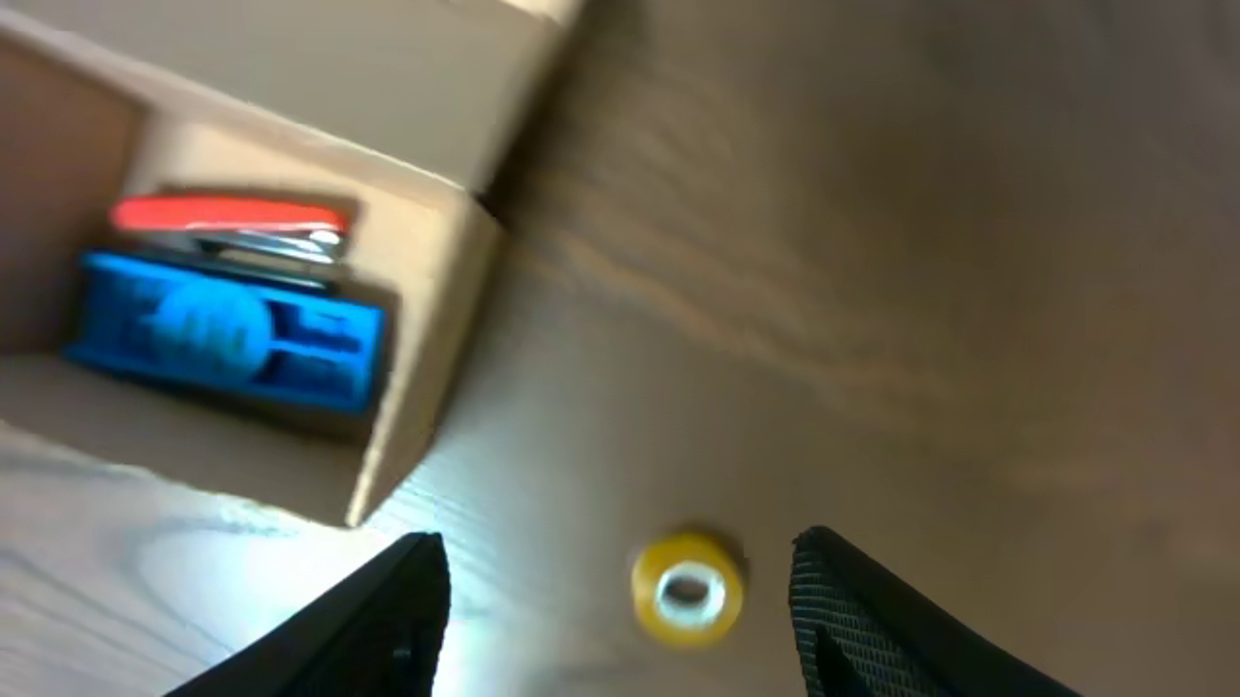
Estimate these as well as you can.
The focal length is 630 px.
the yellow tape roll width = 5.9 cm
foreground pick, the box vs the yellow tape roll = the box
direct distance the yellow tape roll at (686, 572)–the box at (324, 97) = 27.8 cm
